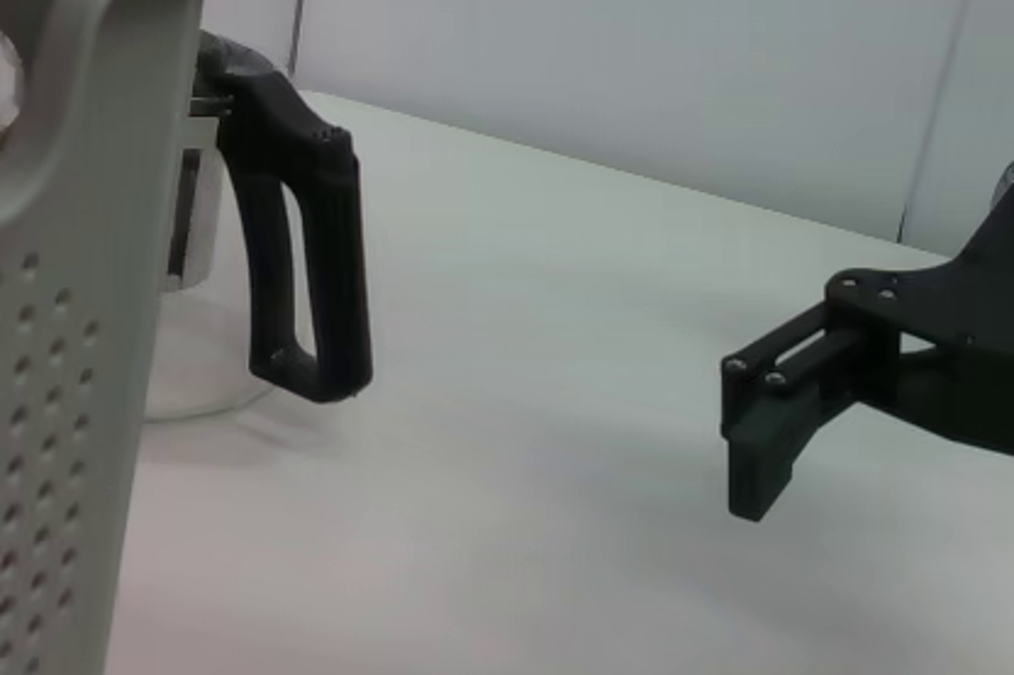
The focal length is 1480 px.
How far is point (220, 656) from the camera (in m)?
0.389
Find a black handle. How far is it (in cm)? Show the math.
Pixel: (281, 147)
Edges: (268, 63), (327, 400)
Span in the image = √((327 - 268)² + (400 - 63)²) = 342 px
Physical span ≈ 11.2 cm
Depth = focal length · physical span / span in the image = 1480 · 11.2 / 342 = 48.5 cm
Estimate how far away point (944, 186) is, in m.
0.875
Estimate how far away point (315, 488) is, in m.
0.477
